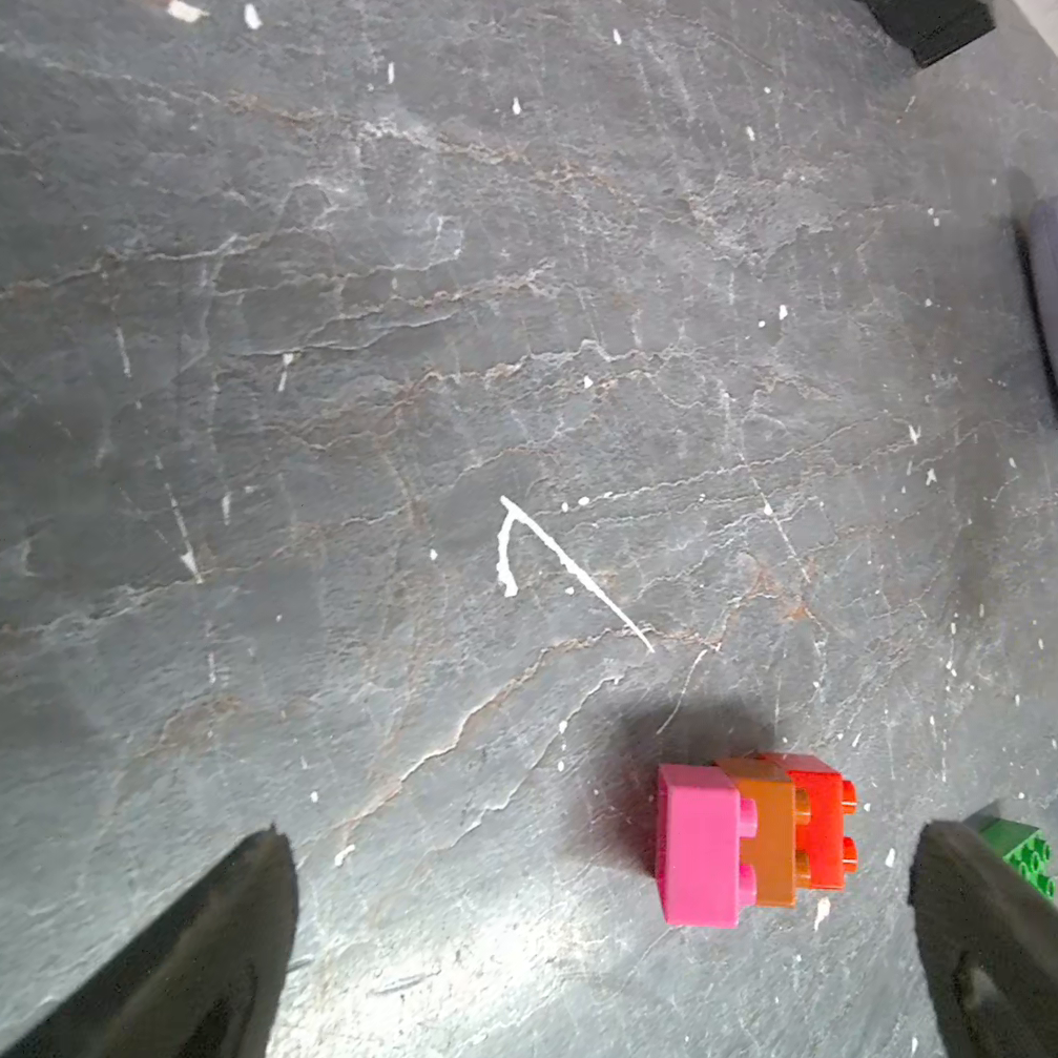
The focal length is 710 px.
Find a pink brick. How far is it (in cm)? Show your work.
Position in the image: (703, 812)
Edges: (658, 845), (739, 846)
Apparent span = sqrt((739 - 658)^2 + (846 - 845)^2) = 81 px
Real span ≈ 2.1 cm
Depth = focal length * real span / apparent span = 710 * 2.1 / 81 = 18.4 cm
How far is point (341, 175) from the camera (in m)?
0.173
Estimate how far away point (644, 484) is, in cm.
22.7
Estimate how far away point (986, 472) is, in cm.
40.6
